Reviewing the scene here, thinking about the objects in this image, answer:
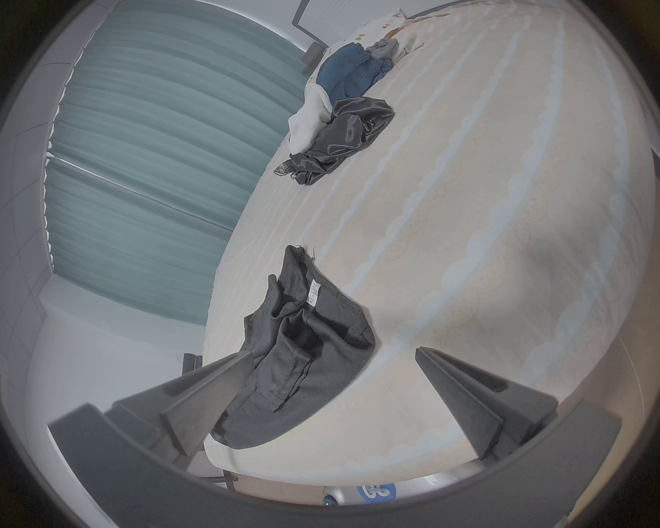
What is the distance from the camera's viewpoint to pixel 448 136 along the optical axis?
13.8 cm

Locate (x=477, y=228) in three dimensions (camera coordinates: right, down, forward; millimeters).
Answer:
(107, -26, 104)

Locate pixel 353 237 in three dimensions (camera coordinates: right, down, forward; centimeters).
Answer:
(2.8, -3.2, 20.7)

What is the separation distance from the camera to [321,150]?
291 millimetres

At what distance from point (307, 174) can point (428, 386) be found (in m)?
0.383

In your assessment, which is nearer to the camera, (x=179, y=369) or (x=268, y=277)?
(x=268, y=277)

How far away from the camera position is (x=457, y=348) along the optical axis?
0.307 feet

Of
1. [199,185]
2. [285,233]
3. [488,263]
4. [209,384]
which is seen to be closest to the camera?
[209,384]

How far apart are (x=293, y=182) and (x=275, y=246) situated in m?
0.200

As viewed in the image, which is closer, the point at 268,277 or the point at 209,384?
the point at 209,384

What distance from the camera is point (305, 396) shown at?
16.1cm

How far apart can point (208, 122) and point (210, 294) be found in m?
1.845

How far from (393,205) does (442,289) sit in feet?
0.330

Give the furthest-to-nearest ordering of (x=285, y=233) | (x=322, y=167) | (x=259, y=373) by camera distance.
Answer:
1. (x=285, y=233)
2. (x=322, y=167)
3. (x=259, y=373)

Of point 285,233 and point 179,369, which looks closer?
point 285,233

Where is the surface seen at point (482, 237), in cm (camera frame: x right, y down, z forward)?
(10.7, -1.9, 10.0)

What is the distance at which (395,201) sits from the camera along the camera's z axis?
0.173 metres

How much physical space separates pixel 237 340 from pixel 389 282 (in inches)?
17.77

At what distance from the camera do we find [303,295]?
9.55 inches

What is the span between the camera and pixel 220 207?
1451mm

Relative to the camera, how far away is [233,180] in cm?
136.2

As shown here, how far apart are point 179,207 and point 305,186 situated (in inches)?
64.13

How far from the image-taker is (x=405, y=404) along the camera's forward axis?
10.4 cm
